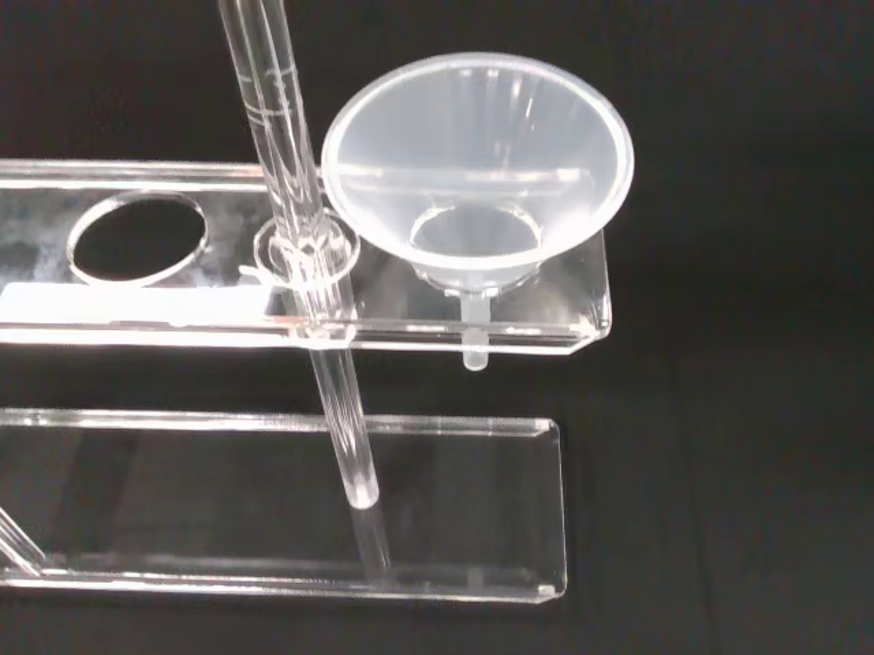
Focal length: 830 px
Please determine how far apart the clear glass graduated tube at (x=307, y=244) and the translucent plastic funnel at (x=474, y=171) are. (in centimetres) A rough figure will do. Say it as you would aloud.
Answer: Six centimetres.
